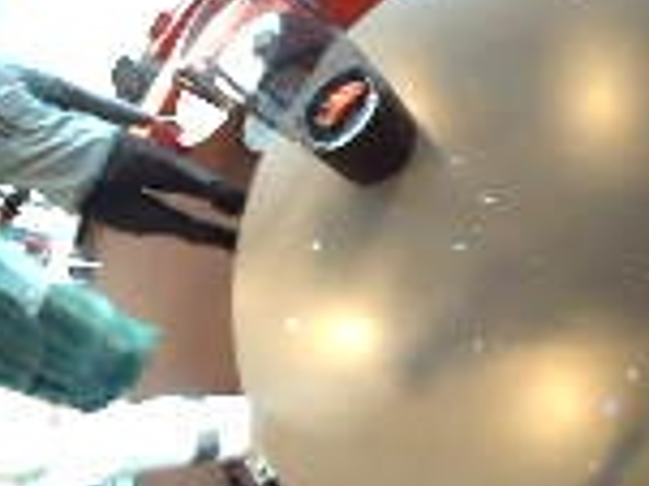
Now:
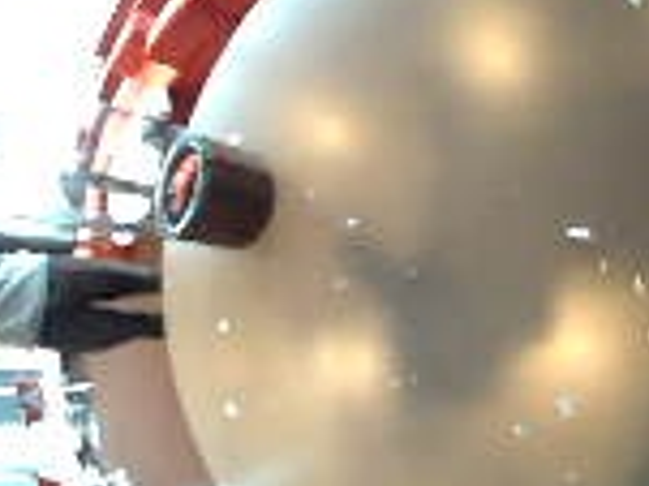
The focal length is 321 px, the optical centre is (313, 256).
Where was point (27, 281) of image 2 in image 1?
[90, 148]
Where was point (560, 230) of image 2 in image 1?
[644, 270]
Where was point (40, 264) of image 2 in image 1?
[109, 134]
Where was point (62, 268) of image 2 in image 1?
[127, 146]
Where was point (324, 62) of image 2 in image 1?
[493, 52]
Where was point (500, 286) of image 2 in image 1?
[589, 295]
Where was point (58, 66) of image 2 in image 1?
out of view
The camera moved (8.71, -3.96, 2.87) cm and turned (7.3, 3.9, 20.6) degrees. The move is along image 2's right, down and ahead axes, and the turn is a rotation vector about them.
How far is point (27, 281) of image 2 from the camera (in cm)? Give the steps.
Same point in image 1: (90, 148)
Lens distortion: too large to triangulate
Depth by eye ≈ 85.5 cm
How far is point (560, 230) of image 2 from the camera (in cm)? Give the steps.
Same point in image 1: (644, 270)
Lens distortion: too large to triangulate
Depth by eye ≈ 17.4 cm
